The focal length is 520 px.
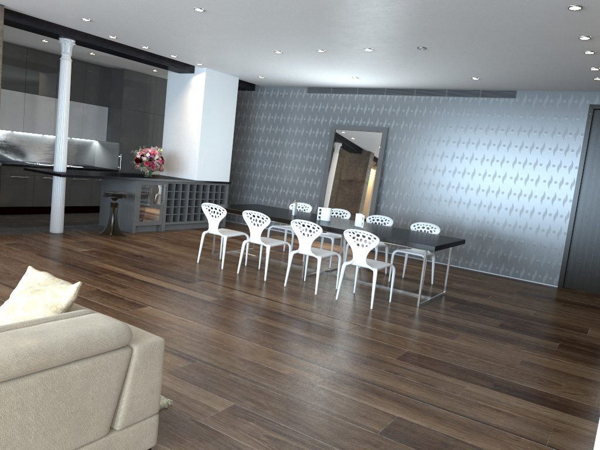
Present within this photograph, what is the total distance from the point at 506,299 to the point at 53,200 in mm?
6682

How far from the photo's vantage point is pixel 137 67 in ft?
34.1

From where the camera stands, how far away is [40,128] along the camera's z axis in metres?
9.80

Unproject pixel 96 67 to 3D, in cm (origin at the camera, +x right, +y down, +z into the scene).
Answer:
(-415, -322, 1058)

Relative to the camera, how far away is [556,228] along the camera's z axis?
26.5 feet

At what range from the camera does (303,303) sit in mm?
5532

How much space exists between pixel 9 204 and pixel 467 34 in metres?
7.96

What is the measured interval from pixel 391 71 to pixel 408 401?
18.7 feet

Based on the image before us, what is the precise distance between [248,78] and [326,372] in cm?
761

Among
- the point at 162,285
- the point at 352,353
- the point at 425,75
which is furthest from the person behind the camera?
the point at 425,75

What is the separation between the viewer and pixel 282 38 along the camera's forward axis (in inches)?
259

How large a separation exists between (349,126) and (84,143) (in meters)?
5.64

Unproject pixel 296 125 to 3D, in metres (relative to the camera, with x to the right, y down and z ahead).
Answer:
(-0.07, -2.04, 10.60)

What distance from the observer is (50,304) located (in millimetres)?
2507

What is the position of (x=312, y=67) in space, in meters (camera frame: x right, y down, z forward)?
(0.20, -2.51, 8.25)

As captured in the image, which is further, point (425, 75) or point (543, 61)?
point (425, 75)

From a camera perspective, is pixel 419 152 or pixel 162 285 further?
pixel 419 152

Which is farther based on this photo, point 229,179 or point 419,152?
point 229,179

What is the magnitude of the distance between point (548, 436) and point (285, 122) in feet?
28.0

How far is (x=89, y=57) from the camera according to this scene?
9.80m

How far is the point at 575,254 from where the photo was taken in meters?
8.02

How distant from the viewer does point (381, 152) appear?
9.53 m

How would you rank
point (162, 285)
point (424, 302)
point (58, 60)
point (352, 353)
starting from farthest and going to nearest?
point (58, 60) → point (424, 302) → point (162, 285) → point (352, 353)
